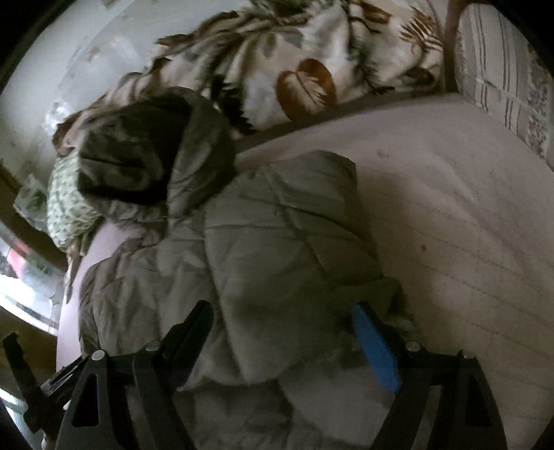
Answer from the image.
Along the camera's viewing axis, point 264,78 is 0.284 m out.
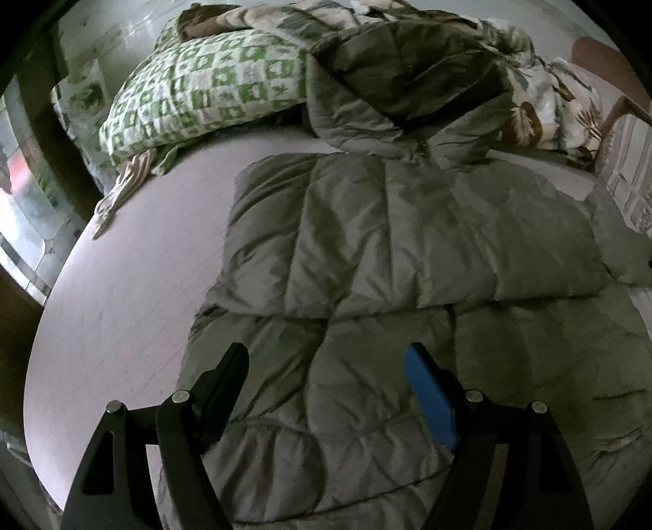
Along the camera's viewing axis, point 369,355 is 0.147 m out.
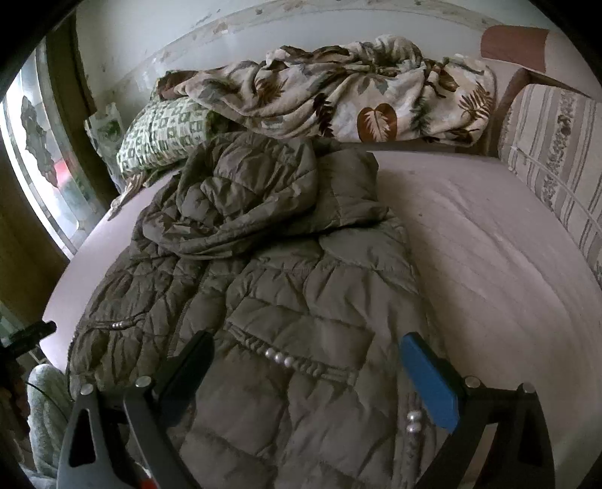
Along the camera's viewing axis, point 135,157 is 0.589 m out.
